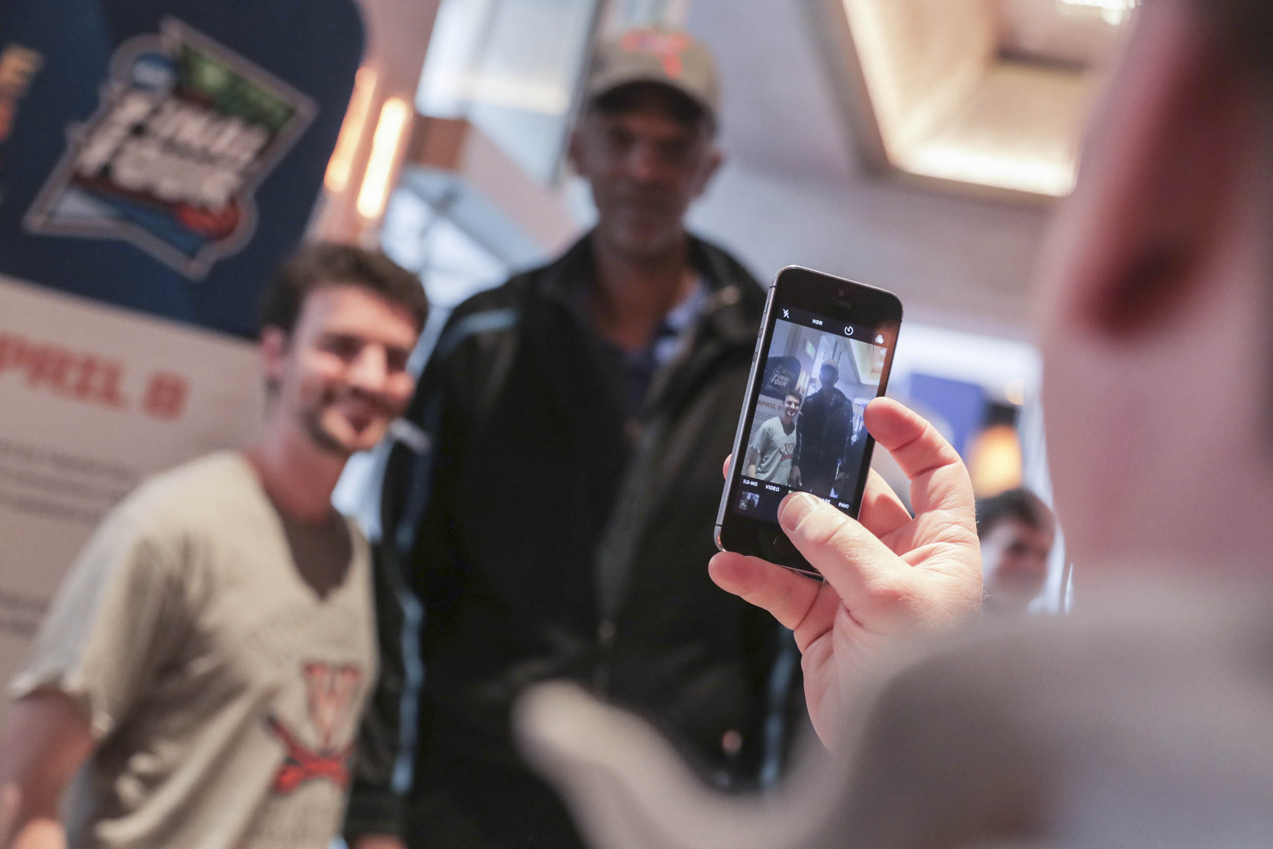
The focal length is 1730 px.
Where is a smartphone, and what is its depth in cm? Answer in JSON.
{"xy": [807, 406], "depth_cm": 71.9}
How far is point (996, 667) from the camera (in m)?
0.516
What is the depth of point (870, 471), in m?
0.712
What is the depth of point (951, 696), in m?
0.517
